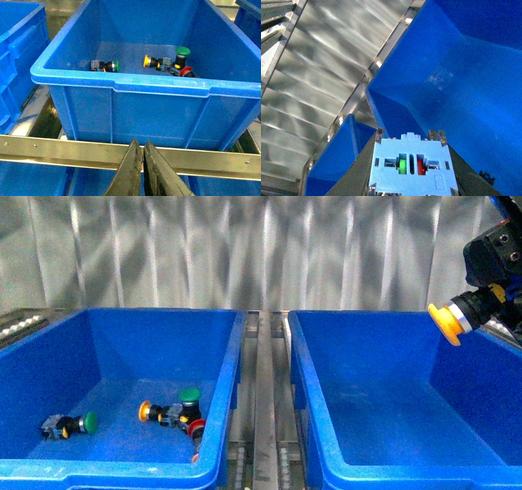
Range to the spot at pixel (33,68) in millimeters?
Answer: The spot at pixel (33,68) sits about 252 mm away.
Tell me how far into the scene the spot at pixel (76,116) sits, measured from the camera. In millimeters, please.
Answer: I'd say 312 mm.
Does the spot at pixel (135,129) appear deeper in the image than the spot at pixel (180,70)?
Answer: Nope
Which is nearest the camera out of the spot at pixel (109,107) and the spot at pixel (167,38)?
Answer: The spot at pixel (109,107) sits closer.
